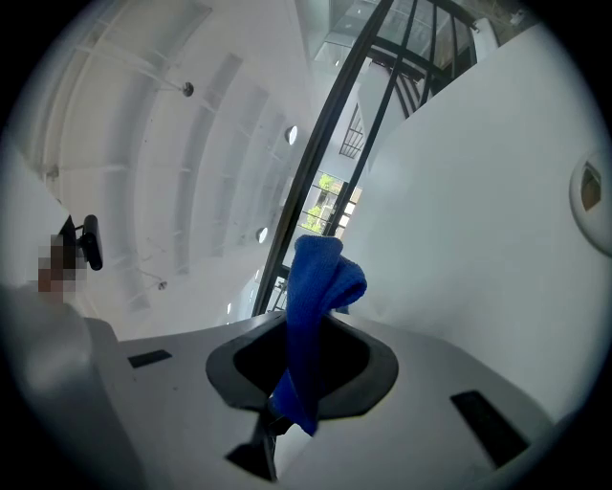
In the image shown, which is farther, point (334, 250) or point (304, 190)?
point (304, 190)

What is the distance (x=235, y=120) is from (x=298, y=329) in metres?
4.86

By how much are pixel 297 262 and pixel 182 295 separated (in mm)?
4657

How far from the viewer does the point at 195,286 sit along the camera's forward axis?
3.51 meters

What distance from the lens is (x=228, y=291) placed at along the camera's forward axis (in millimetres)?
4549

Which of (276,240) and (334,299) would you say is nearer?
(334,299)

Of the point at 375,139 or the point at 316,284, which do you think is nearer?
the point at 316,284

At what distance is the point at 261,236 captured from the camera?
4.45 metres

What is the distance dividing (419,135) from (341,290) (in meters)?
0.34

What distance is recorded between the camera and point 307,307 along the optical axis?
0.311 ft

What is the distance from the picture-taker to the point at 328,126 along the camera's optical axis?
53.9 centimetres

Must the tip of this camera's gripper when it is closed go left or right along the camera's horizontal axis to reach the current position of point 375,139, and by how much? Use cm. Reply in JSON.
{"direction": "right", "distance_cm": 33.8}

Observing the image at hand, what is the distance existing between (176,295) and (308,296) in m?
4.60

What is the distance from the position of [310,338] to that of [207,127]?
4.23 metres

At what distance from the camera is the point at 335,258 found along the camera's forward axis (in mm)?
107

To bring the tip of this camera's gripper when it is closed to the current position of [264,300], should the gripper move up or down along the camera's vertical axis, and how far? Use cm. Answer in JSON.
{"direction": "down", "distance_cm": 29.9}

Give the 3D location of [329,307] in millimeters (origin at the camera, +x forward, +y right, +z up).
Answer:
(99, 17, -46)

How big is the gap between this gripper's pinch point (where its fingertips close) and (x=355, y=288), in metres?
0.05

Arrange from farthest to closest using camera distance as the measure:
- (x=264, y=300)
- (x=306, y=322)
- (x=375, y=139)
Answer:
(x=264, y=300), (x=375, y=139), (x=306, y=322)

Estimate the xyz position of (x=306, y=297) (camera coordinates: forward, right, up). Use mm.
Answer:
(97, 0, -37)

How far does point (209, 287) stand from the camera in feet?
13.07

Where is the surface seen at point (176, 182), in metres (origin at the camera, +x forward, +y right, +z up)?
(2.361, -2.810, 1.340)

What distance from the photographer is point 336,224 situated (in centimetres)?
71.8

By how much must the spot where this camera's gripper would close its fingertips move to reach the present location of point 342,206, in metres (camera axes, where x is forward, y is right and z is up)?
(0.586, 0.189, 0.241)

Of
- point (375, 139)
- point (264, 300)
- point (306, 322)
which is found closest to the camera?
point (306, 322)

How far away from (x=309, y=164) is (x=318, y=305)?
629 millimetres

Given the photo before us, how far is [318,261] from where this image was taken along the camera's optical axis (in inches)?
4.09
